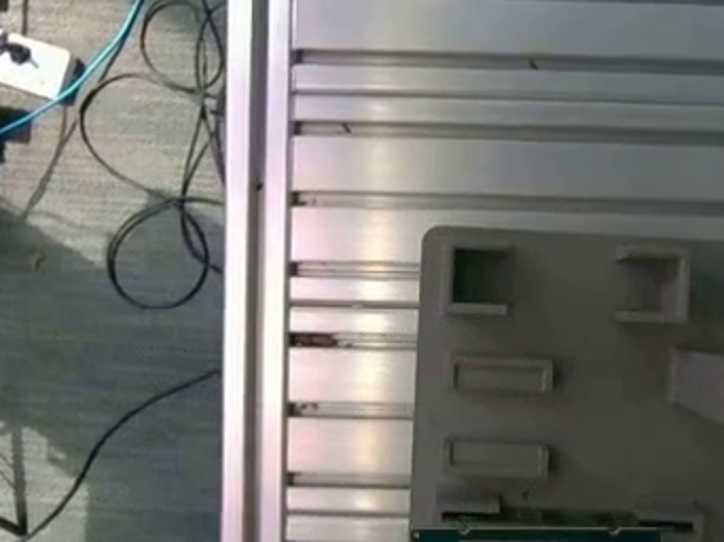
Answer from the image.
[INFO] the spot at 81,87 depth value: 1.4 m
[INFO] closest to lens, the spot at 405,85 or the spot at 68,13: the spot at 405,85
[INFO] camera-to-spot at 75,60 distance: 1.4 m
